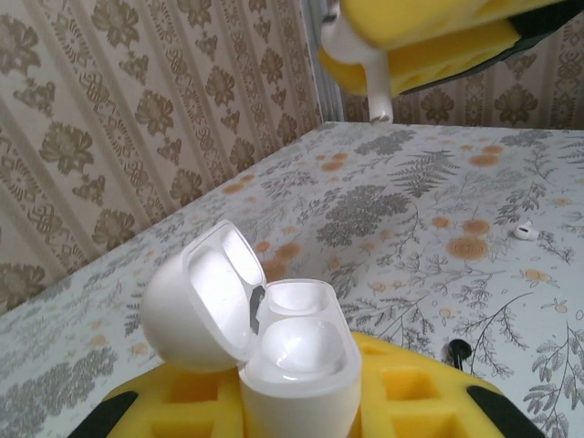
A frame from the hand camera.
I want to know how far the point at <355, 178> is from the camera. Roughly 570 mm.
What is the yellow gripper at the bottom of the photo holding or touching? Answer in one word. Case
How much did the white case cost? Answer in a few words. Can't tell from the photo.
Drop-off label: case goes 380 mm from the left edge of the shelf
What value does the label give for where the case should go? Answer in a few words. 380 mm
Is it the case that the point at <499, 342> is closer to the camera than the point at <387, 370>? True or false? false
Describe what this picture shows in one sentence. A yellow gripper is next to an open white earbud case over a table with a floral-patterned covering, with a white earbud held by another yellow gripper above and patterned wallpaper behind.
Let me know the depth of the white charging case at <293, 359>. It's about 60 mm away.
